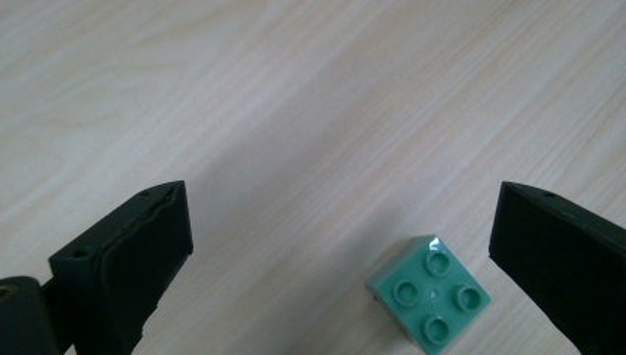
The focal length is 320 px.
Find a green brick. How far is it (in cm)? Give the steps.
Pixel: (433, 299)
Edge pixels: (397, 321), (461, 265)
Apparent size = √((461 - 397)² + (321 - 265)²) = 85 px
Real size ≈ 3.2 cm
Distance = focal length × real size / apparent size = 320 × 3.2 / 85 = 12.0 cm
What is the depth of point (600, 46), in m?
0.167
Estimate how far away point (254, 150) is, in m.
0.146
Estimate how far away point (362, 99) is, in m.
0.154
